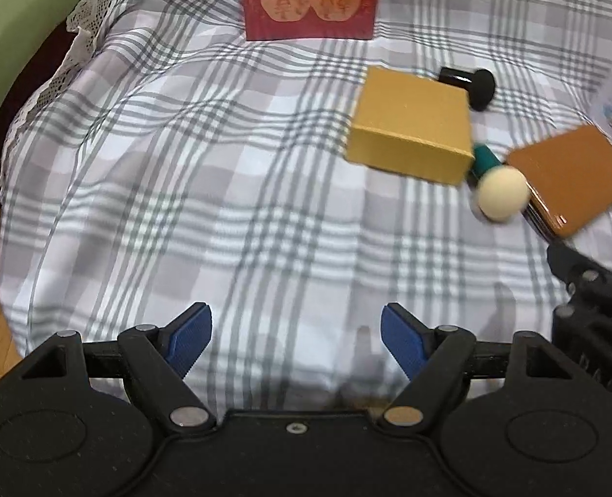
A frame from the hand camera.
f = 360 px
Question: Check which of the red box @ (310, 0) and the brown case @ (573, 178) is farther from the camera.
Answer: The red box is the farther one.

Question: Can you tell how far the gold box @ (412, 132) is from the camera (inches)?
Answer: Its depth is about 9 in.

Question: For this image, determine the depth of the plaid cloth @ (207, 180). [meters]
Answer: Looks like 0.25 m.

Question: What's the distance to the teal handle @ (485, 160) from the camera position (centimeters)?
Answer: It's 23 cm away.

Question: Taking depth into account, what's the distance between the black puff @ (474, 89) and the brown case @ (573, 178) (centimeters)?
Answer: Somewhere around 12 cm.

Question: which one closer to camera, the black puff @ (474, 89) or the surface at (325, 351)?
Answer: I'd say the surface at (325, 351).

